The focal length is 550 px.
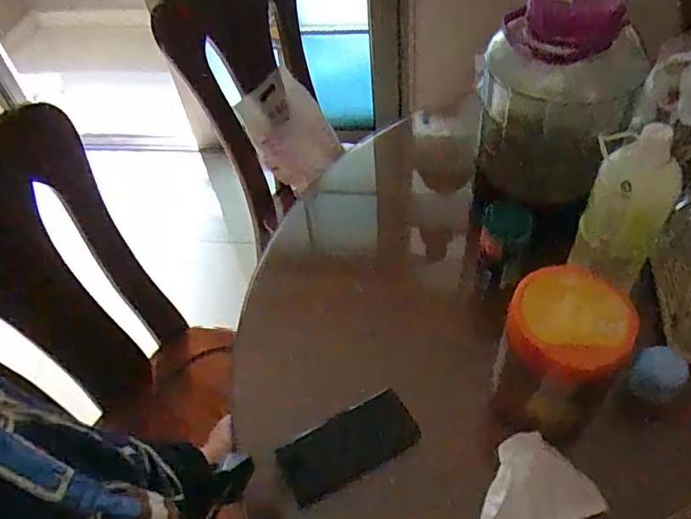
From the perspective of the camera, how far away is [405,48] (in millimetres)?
1680

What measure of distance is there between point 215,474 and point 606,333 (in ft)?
1.357

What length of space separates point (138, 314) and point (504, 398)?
0.809 m

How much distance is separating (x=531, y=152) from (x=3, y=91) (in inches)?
77.63

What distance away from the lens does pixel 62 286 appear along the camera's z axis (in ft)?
3.421

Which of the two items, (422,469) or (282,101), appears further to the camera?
(282,101)

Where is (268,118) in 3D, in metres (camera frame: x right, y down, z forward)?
(-0.192, -0.355, 1.391)

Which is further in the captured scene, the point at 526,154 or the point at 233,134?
the point at 233,134

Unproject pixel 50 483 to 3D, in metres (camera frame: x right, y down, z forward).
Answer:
(-0.115, 0.087, 0.219)

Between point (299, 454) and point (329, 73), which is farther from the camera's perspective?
point (329, 73)

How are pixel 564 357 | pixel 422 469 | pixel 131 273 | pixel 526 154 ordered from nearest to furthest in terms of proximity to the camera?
pixel 564 357 < pixel 422 469 < pixel 526 154 < pixel 131 273

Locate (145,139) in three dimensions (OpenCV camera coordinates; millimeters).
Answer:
(-903, -545, 2524)

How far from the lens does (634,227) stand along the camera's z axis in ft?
1.993

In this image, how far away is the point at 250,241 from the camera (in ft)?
7.285

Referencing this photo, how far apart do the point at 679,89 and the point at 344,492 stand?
0.872m

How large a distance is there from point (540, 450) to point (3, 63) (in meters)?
2.196

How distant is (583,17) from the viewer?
0.700m

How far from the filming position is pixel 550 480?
1.977 ft

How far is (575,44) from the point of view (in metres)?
0.696

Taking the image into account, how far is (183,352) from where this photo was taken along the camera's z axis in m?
1.237

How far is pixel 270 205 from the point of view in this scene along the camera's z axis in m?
1.541

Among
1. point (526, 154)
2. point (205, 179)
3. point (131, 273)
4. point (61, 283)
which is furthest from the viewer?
point (205, 179)

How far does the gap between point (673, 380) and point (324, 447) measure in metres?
0.445
